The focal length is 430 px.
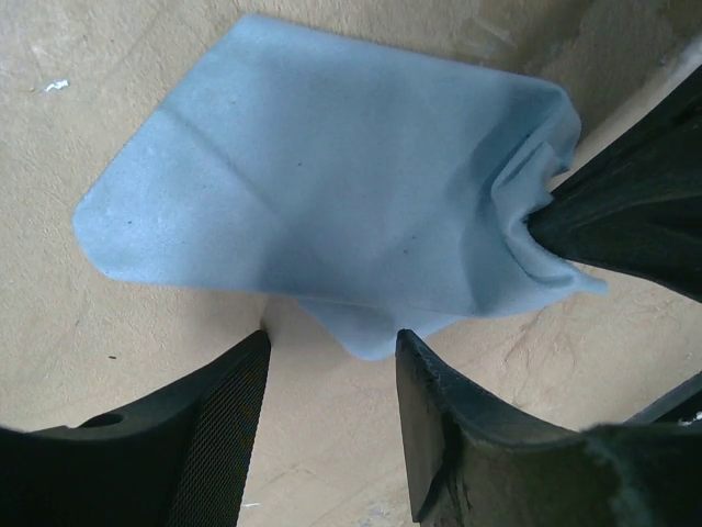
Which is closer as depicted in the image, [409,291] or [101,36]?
[101,36]

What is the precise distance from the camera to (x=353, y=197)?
0.393 ft

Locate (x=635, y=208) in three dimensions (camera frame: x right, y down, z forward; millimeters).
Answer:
(53, -11, 81)

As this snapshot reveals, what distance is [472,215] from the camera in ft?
0.412

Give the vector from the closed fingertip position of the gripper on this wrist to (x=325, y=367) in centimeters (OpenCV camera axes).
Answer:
(-0.4, 1.3, 1.5)

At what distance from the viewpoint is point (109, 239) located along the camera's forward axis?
119mm

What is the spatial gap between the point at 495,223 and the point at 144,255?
10.2cm

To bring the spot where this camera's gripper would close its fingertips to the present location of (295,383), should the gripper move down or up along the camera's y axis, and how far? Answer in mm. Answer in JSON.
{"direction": "down", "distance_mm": 21}

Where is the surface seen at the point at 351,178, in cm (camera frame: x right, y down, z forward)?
(-0.1, -2.4, 11.7)

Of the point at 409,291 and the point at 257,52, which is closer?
the point at 257,52

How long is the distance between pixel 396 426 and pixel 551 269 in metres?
0.112

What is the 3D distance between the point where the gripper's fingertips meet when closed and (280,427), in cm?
6.1

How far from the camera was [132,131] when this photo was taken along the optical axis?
0.338 ft

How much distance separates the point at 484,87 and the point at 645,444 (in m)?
0.094

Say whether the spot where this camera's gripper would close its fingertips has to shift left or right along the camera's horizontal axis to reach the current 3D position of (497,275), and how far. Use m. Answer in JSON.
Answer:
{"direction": "right", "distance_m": 0.050}

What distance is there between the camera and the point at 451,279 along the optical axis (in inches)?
5.34

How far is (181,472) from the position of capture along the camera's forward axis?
0.068 metres

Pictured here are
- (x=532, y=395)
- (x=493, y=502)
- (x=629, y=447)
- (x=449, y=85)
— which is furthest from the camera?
(x=532, y=395)

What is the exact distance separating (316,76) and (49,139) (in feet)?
0.217

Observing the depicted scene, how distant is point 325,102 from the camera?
0.105 metres

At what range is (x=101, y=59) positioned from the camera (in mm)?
93

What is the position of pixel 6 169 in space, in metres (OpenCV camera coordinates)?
(-0.087, -0.024, 0.105)

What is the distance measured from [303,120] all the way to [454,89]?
0.039m

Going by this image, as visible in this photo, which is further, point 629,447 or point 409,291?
point 409,291

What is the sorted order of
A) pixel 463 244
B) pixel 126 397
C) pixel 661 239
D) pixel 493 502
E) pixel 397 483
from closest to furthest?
pixel 493 502 < pixel 661 239 < pixel 463 244 < pixel 126 397 < pixel 397 483

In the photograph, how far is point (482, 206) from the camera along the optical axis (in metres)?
0.124

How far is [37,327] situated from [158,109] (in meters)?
0.086
